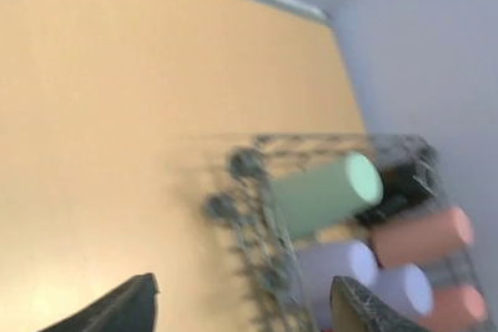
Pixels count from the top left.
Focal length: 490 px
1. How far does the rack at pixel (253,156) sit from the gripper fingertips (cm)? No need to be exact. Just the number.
37
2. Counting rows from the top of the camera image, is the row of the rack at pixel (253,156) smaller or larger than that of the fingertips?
smaller
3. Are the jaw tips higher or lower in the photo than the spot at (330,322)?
higher
